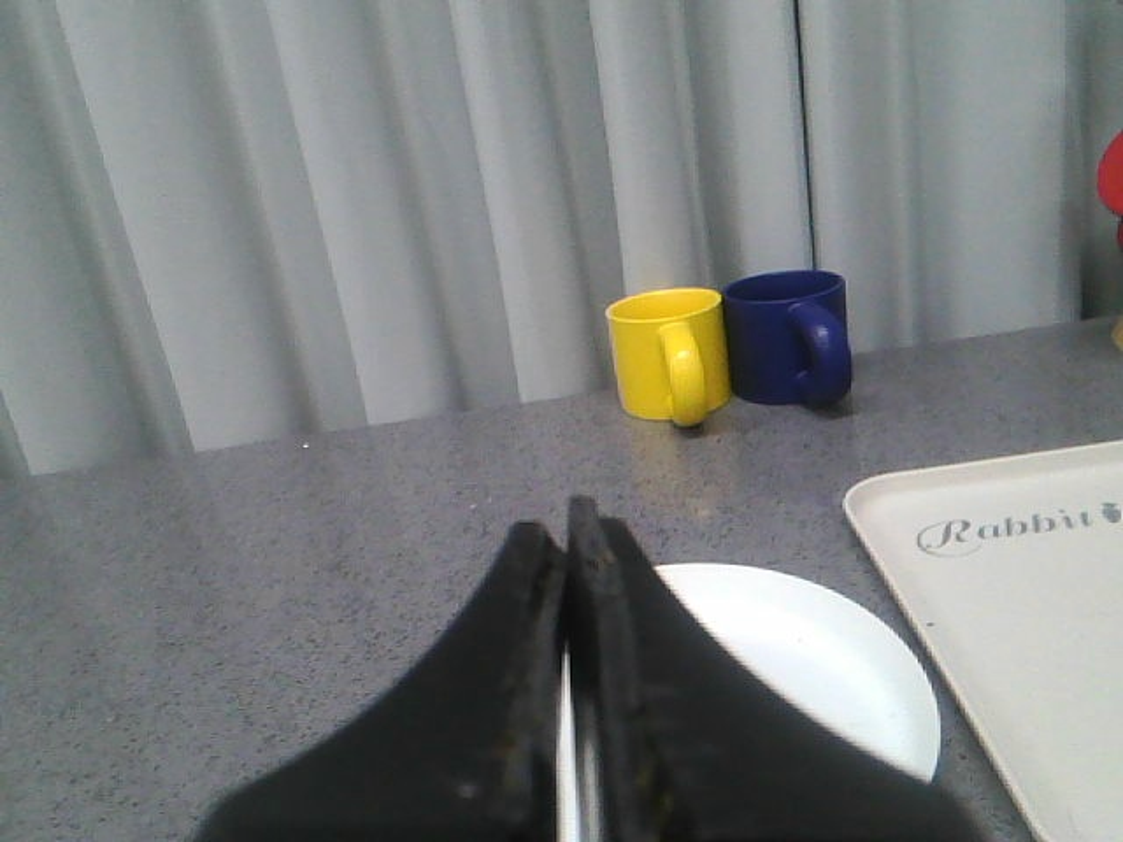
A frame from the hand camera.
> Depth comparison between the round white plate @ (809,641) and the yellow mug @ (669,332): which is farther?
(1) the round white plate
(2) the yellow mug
2
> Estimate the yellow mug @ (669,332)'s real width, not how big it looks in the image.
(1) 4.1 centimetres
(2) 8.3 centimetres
2
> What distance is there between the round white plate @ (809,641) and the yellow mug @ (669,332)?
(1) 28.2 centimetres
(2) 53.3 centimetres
1
